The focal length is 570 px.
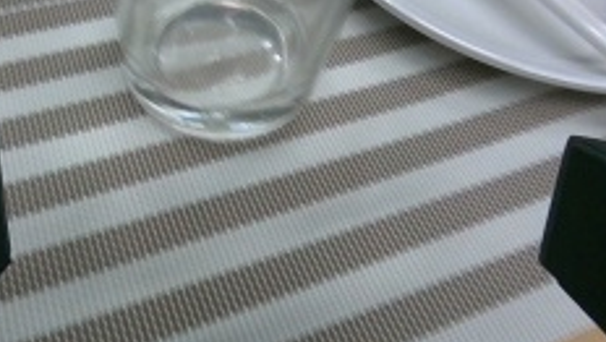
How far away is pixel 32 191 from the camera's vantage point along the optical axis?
155 millimetres

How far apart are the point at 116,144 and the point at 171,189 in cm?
2.3

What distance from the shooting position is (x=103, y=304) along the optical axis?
14.5 centimetres

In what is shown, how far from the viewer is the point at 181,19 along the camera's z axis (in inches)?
5.17

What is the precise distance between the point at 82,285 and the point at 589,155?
0.119 metres

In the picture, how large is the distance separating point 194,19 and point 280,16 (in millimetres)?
20

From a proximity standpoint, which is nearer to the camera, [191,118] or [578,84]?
[191,118]

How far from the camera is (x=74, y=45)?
7.21 inches

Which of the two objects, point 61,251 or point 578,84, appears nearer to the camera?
point 61,251

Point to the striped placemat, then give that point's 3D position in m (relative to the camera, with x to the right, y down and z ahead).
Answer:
[257,319], at (-0.013, 0.039, 0.152)

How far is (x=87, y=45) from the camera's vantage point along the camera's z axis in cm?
18.4

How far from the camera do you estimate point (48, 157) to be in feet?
0.528

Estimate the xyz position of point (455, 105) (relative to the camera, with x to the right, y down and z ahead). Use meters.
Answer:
(0.052, -0.023, 0.203)

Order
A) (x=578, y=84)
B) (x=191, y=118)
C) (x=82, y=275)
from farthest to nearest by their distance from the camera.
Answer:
(x=578, y=84) > (x=191, y=118) > (x=82, y=275)

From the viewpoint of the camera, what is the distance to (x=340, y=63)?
0.203 metres

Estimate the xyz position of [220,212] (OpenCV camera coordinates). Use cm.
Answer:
(-2.4, 1.2, 16.5)

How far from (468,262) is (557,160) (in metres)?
0.053

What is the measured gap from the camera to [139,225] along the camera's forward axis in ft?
0.516
